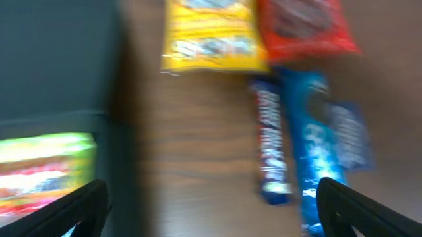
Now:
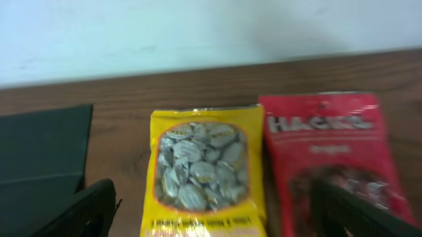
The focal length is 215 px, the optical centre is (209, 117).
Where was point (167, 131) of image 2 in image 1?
out of view
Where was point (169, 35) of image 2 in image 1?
out of view
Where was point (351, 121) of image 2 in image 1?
out of view
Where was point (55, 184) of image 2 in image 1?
[96, 10]
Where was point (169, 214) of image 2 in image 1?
[186, 12]
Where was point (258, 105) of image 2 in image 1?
out of view
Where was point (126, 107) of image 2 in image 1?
out of view
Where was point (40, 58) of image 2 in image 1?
out of view
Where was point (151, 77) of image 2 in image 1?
out of view
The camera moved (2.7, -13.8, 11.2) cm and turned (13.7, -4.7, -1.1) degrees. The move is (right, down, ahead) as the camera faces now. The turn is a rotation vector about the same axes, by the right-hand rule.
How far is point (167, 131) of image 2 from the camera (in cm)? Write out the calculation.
In image 1: out of view, so can't triangulate
Estimated depth ≈ 20.3 cm
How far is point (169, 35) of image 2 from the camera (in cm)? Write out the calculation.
In image 1: out of view, so can't triangulate
Estimated depth ≈ 23.2 cm
